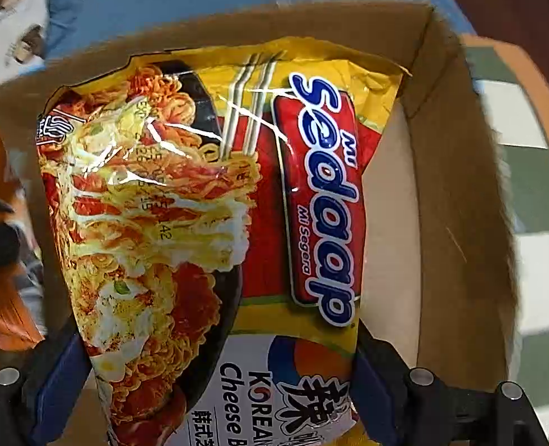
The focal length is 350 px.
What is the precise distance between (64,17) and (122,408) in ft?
3.795

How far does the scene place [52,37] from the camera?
785 millimetres

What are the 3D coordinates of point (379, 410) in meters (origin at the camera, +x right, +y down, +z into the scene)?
(0.028, 0.046, 0.075)

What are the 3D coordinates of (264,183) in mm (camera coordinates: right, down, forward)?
(-2, -9, 80)

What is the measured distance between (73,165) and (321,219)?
63 millimetres

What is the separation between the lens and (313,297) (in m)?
0.083

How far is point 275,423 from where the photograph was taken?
0.286 feet

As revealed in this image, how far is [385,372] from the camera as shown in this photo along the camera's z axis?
80mm

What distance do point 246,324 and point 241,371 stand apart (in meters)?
0.013

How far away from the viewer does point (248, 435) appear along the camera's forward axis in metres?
0.087

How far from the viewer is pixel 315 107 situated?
0.275 ft

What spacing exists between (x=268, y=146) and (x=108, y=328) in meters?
0.060

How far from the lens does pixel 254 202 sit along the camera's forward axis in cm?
8.0

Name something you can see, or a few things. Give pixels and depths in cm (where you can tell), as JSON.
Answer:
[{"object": "yellow noodle pack", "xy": [216, 237], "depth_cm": 7.9}, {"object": "box", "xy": [463, 226]}]

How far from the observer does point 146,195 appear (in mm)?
77
